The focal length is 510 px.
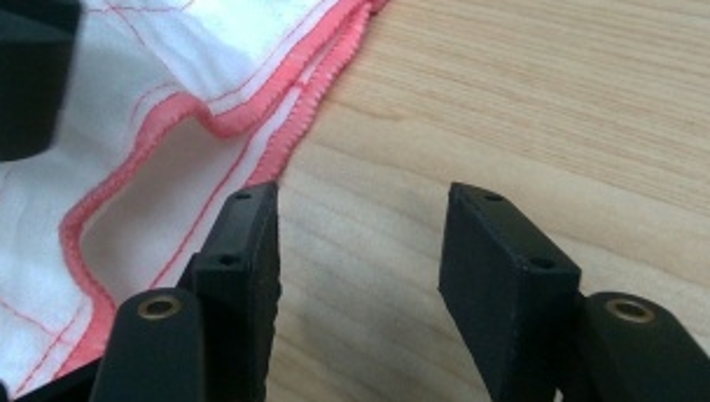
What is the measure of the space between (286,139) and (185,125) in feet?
0.10

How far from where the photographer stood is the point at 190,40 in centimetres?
15.8

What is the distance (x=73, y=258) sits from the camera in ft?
0.39

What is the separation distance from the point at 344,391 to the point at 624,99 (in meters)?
0.11

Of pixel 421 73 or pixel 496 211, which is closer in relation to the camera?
pixel 496 211

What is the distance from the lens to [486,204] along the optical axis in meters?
0.09

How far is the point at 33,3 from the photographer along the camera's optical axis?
0.07 metres

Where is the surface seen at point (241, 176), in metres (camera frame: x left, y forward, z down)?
(0.031, 0.136, -0.007)

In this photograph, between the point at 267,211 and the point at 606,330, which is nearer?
the point at 606,330

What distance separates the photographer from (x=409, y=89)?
15.2 centimetres

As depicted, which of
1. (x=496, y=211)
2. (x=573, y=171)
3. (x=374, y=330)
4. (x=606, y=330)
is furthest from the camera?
(x=573, y=171)

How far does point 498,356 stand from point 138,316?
0.163 ft

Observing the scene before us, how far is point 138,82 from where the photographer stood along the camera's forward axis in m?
0.14

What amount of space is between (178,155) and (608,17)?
13.8 centimetres

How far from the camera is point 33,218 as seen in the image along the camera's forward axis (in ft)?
0.42

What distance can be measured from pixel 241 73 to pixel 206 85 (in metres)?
0.01

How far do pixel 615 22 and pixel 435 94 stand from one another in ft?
0.21

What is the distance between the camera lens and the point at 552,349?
7.0 cm

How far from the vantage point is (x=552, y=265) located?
7.0 centimetres

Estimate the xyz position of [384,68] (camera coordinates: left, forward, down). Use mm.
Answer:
(-9, 157, -40)

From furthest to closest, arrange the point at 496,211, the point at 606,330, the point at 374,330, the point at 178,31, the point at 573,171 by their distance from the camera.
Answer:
the point at 178,31, the point at 573,171, the point at 374,330, the point at 496,211, the point at 606,330

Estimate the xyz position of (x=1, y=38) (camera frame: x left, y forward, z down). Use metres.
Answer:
(0.046, 0.062, -0.021)
